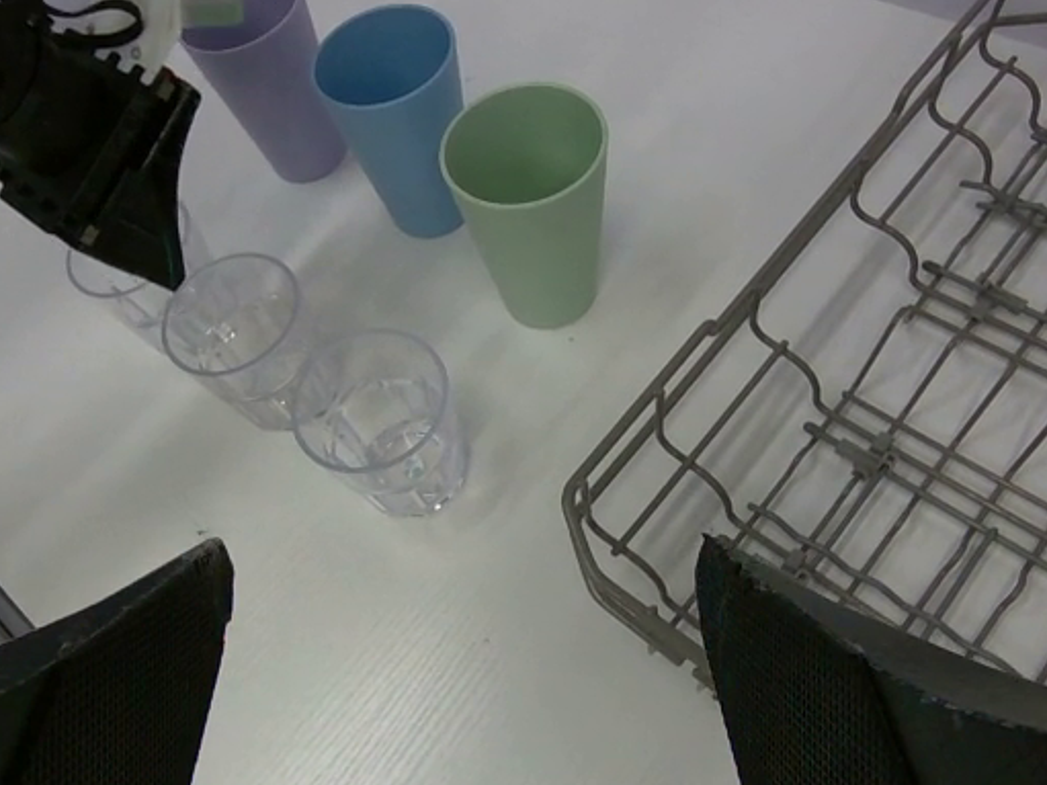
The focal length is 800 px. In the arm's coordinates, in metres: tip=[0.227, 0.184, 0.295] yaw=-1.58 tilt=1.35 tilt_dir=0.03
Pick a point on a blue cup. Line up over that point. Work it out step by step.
Blue cup: pixel (388, 66)
Going straight down, the gripper lands at: (575, 751)
Offset right in the picture ≈ -0.082 m
Offset up in the picture ≈ 0.399 m
Picture right, in the arm's axes = (cos(yaw), sin(yaw)) = (cos(-1.58), sin(-1.58)) = (-0.009, -1.000)
Picture up, in the arm's axes = (-sin(yaw), cos(yaw)) = (1.000, -0.009)
Move = offset right × picture right + offset up × picture up = -0.082 × (-0.009, -1.000) + 0.399 × (1.000, -0.009) = (0.400, 0.078) m
New position = tip + move = (0.227, 0.184) + (0.400, 0.078) = (0.627, 0.262) m
Length of the move = √(0.400² + 0.078²) = 0.408 m
Lined up to begin with (within 0.02 m)? 0.408 ≥ 0.02, so no
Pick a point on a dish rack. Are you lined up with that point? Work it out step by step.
Dish rack: pixel (894, 421)
Going straight down, the gripper lands at: (575, 751)
Offset right in the picture ≈ 0.185 m
Offset up in the picture ≈ 0.161 m
Picture right, in the arm's axes = (cos(yaw), sin(yaw)) = (cos(-1.58), sin(-1.58)) = (-0.009, -1.000)
Picture up, in the arm's axes = (-sin(yaw), cos(yaw)) = (1.000, -0.009)
Move = offset right × picture right + offset up × picture up = 0.185 × (-0.009, -1.000) + 0.161 × (1.000, -0.009) = (0.159, -0.186) m
New position = tip + move = (0.227, 0.184) + (0.159, -0.186) = (0.386, -0.002) m
Length of the move = √(0.159² + (-0.186)²) = 0.245 m
Lined up (within 0.02 m)? 0.245 ≥ 0.02, so no
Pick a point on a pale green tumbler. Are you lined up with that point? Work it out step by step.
Pale green tumbler: pixel (525, 148)
Going straight down, the gripper lands at: (575, 751)
Offset right in the picture ≈ 0.001 m
Offset up in the picture ≈ 0.311 m
Picture right, in the arm's axes = (cos(yaw), sin(yaw)) = (cos(-1.58), sin(-1.58)) = (-0.009, -1.000)
Picture up, in the arm's axes = (-sin(yaw), cos(yaw)) = (1.000, -0.009)
Move = offset right × picture right + offset up × picture up = 0.001 × (-0.009, -1.000) + 0.311 × (1.000, -0.009) = (0.311, -0.004) m
New position = tip + move = (0.227, 0.184) + (0.311, -0.004) = (0.538, 0.180) m
Length of the move = √(0.311² + (-0.004)²) = 0.311 m
Lined up (within 0.02 m)? 0.311 ≥ 0.02, so no
